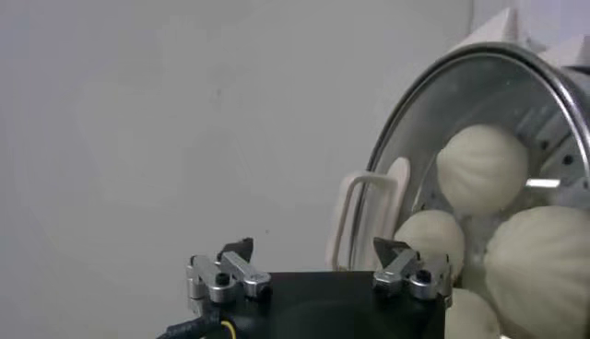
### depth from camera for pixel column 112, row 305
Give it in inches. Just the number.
19.2

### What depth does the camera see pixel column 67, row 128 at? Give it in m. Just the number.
0.495

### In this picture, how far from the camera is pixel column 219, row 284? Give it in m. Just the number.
0.155

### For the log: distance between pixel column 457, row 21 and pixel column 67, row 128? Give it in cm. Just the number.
73.0

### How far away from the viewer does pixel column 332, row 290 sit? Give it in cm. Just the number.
15.8

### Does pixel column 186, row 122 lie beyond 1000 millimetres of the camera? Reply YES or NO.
NO

